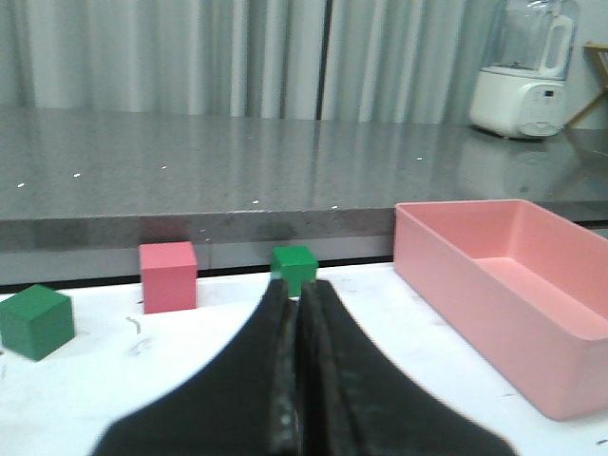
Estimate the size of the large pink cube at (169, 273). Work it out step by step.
Real size ≈ 7.9 cm
Edge pixels: (167, 243), (172, 310)
Apparent size = √((172 − 167)² + (310 − 243)²) = 67 px
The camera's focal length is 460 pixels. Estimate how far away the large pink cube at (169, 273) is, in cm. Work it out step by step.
Depth = focal length × real size ÷ apparent size = 460 × 7.9 ÷ 67 = 54.2 cm
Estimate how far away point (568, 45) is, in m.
1.23
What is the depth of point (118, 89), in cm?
110.8
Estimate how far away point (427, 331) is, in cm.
55.4
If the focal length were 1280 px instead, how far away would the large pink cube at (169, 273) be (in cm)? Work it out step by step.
Depth = focal length × real size ÷ apparent size = 1280 × 7.9 ÷ 67 = 150.9 cm
